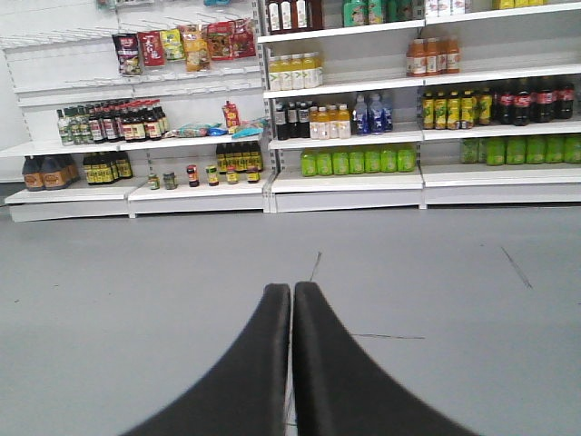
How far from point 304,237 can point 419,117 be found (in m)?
1.075

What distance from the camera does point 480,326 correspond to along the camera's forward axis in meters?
1.554

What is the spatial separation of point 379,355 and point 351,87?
151.6cm

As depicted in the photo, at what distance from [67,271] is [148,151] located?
1.118 meters

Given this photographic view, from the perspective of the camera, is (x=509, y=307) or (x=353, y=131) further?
(x=353, y=131)

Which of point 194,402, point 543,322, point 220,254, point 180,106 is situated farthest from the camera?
point 180,106

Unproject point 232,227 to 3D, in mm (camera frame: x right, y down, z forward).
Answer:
(-319, 131, 2576)

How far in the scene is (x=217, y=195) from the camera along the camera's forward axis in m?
2.746

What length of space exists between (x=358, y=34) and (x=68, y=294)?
80.99 inches

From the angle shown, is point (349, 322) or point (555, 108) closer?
point (349, 322)

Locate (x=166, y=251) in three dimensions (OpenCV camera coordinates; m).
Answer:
(-0.643, 0.245, 2.380)

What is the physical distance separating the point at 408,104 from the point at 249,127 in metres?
0.987

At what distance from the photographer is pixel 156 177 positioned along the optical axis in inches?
115.31

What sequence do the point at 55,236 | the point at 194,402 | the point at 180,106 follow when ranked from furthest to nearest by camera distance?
the point at 180,106 → the point at 55,236 → the point at 194,402

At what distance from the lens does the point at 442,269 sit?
6.327ft

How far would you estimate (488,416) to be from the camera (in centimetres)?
120.7

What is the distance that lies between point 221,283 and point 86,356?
598 mm

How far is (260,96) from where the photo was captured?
2.909 meters

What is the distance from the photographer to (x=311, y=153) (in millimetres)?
2783

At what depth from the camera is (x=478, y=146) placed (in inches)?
105.10

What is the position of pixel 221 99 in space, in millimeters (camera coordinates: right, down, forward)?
(-436, -693, 2956)

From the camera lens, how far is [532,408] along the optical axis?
1214 mm

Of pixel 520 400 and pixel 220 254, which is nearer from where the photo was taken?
pixel 520 400
